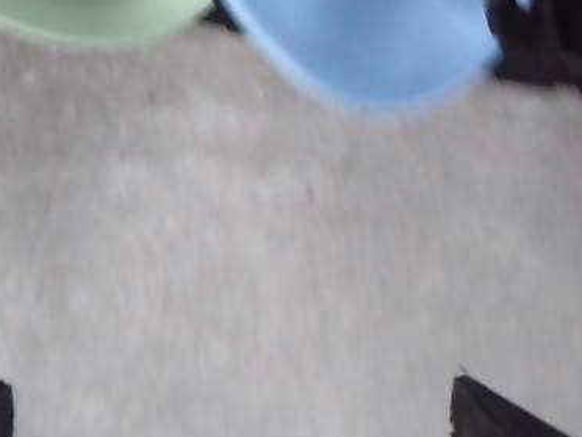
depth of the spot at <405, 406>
I'd estimate 31.8 centimetres.
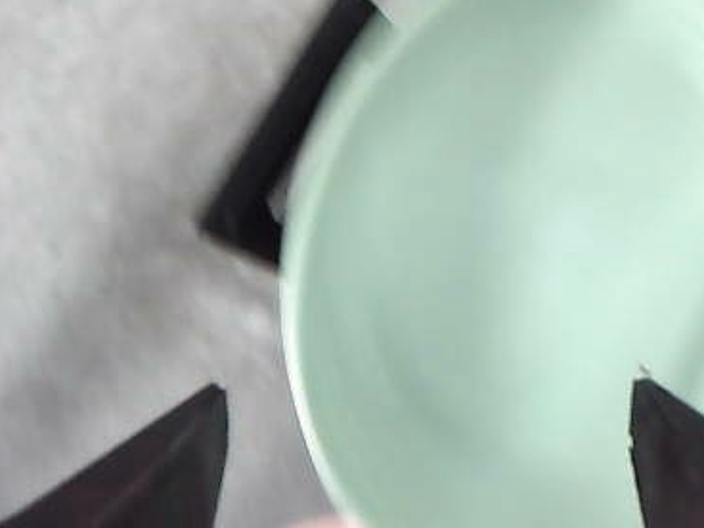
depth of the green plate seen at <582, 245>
I'd estimate 26.6 centimetres.
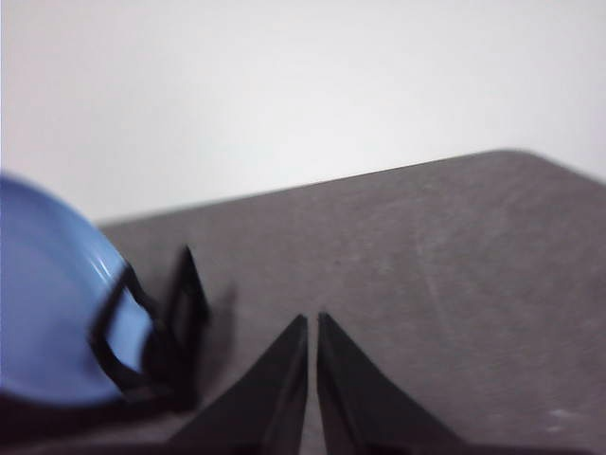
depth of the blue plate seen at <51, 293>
I'd estimate 35.2 centimetres.
